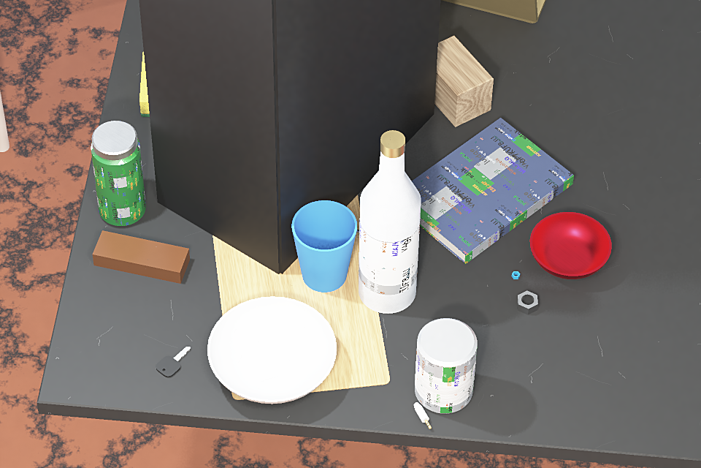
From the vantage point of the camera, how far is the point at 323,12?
2650 millimetres

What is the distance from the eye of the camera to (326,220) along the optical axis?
2899mm

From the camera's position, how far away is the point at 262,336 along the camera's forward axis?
9.391ft

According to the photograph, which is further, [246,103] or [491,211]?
[491,211]

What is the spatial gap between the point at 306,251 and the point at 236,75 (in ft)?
0.916

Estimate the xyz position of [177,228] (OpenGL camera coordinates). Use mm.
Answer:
(-232, 7, -2980)

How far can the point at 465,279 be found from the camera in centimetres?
293.1

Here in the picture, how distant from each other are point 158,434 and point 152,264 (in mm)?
996

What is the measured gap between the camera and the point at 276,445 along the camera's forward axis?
12.613 feet

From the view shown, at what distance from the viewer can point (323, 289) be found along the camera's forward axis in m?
2.908

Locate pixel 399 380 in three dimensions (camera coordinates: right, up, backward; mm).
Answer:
(63, -186, -2829)

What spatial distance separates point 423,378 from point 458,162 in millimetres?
395

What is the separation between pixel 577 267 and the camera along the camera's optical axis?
2941mm

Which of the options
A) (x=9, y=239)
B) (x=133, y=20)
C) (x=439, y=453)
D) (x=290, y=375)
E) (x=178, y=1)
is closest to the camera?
(x=178, y=1)

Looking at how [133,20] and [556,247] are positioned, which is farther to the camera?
[133,20]

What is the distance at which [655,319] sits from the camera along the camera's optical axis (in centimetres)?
289.4

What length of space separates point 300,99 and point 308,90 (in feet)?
0.055

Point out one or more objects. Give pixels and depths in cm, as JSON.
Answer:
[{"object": "bowl", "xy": [570, 245], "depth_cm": 296.3}, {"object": "block", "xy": [141, 257], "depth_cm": 291.9}]
